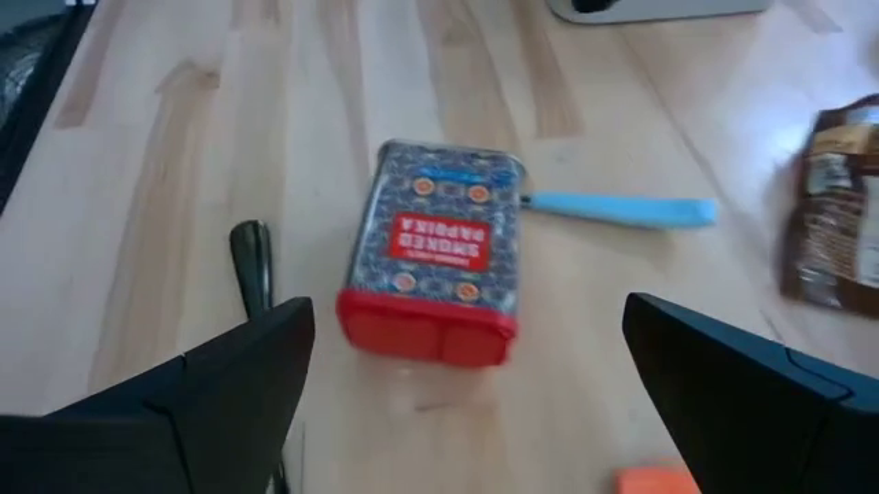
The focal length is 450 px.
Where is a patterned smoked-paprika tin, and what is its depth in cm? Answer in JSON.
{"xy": [426, 303], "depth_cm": 15.4}
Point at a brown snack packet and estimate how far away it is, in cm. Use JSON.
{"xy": [831, 235], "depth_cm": 21.9}
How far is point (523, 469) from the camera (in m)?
0.169
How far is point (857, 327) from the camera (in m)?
0.202
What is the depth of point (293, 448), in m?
0.171
